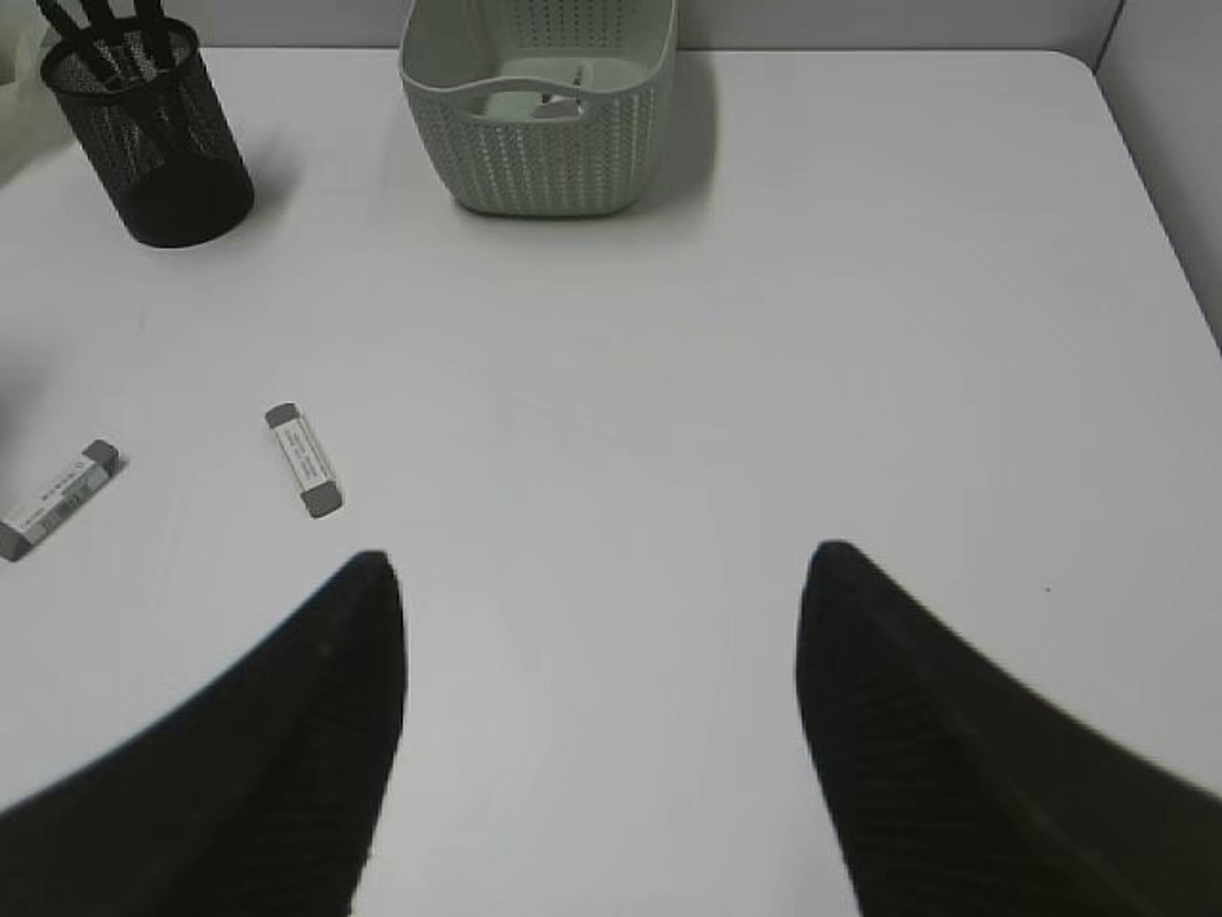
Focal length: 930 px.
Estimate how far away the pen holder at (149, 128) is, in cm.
48.1
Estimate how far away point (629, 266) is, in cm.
52.2
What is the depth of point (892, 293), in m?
0.499
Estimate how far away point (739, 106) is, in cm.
61.4
